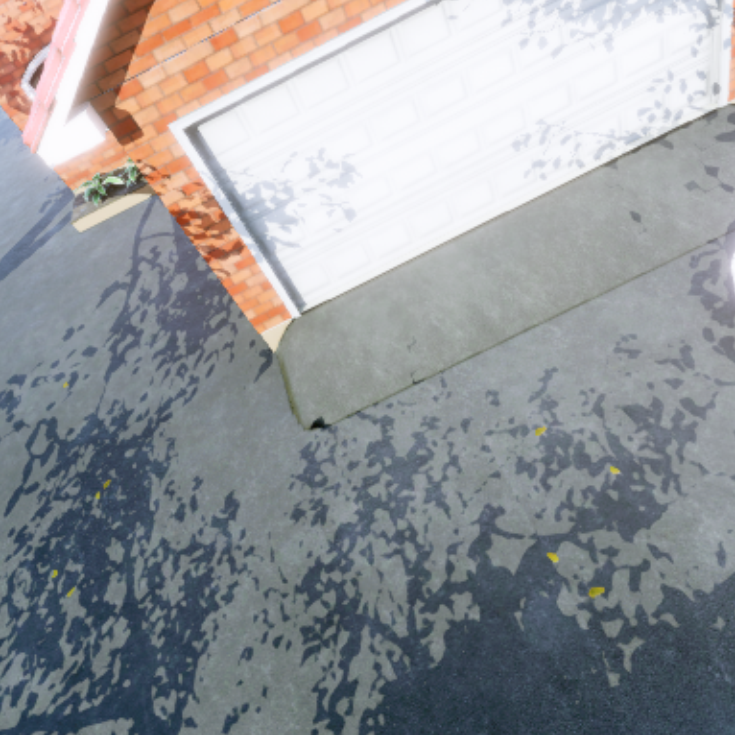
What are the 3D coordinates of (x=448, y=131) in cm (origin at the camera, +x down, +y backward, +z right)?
(-233, -579, 78)

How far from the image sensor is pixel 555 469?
516 cm

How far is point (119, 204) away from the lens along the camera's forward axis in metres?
10.4

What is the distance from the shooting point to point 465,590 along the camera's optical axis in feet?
16.0

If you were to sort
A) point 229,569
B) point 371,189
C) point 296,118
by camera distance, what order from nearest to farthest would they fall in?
1. point 296,118
2. point 229,569
3. point 371,189

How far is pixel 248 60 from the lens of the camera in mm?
4661

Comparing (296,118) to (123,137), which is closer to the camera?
(123,137)

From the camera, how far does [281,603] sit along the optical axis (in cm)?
530

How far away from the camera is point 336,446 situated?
6002mm

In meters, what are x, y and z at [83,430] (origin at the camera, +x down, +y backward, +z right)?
(0.72, -7.36, -3.43)

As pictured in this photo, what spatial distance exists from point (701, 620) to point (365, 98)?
15.3 ft

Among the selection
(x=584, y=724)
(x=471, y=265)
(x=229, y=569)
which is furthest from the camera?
(x=471, y=265)

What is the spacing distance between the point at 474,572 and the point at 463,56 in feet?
14.3

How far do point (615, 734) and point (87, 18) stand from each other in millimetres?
5719

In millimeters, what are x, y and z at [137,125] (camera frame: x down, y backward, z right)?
(-2013, -4770, -1916)

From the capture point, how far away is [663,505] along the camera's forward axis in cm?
475

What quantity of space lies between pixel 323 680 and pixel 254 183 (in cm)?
414

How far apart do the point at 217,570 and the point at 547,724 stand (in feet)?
9.39

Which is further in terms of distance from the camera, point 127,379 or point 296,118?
point 127,379

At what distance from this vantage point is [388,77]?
523 cm

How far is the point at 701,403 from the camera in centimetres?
507

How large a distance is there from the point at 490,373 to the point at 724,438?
6.22 feet

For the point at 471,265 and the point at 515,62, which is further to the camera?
the point at 471,265
